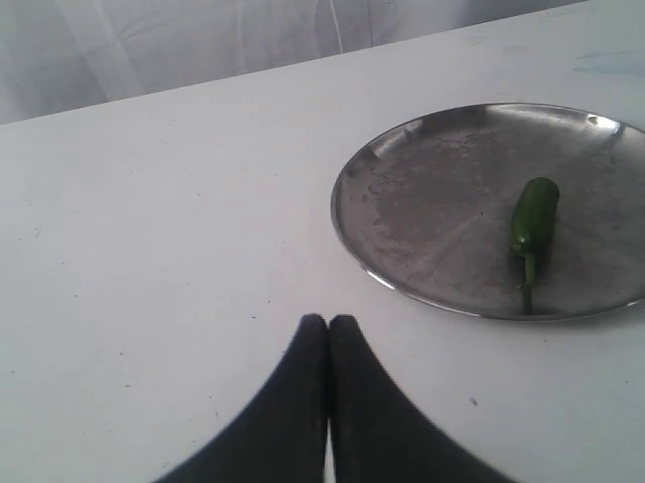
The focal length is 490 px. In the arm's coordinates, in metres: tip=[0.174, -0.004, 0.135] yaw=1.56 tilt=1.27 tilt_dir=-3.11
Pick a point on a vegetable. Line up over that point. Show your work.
Vegetable: at (533, 220)
Where the gripper would land: below the image
Gap right in the image ≈ 0.118 m
Gap up in the image ≈ 0.175 m
Image right, in the arm's axes = (cos(yaw), sin(yaw)) = (cos(1.56), sin(1.56)) = (0.011, 1.000)
Image up, in the arm's axes = (-sin(yaw), cos(yaw)) = (-1.000, 0.011)
Move = gap right × image right + gap up × image up = 0.118 × (0.011, 1.000) + 0.175 × (-1.000, 0.011) = (-0.174, 0.120) m
New position = tip + move = (0.174, -0.004) + (-0.174, 0.120) = (0.000, 0.116) m
Distance to move = √((-0.174)² + 0.120²) = 0.211 m
Lined up already (within 0.02 m)? 0.211 ≥ 0.02, so no
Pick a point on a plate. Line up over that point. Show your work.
Plate: at (423, 220)
Where the gripper would land: below the image
Gap right in the image ≈ 0.057 m
Gap up in the image ≈ 0.219 m
Image right, in the arm's axes = (cos(yaw), sin(yaw)) = (cos(1.56), sin(1.56)) = (0.011, 1.000)
Image up, in the arm's axes = (-sin(yaw), cos(yaw)) = (-1.000, 0.011)
Move = gap right × image right + gap up × image up = 0.057 × (0.011, 1.000) + 0.219 × (-1.000, 0.011) = (-0.218, 0.059) m
New position = tip + move = (0.174, -0.004) + (-0.218, 0.059) = (-0.044, 0.055) m
Distance to move = √((-0.218)² + 0.059²) = 0.226 m
Lined up already (within 0.02 m)? 0.226 ≥ 0.02, so no
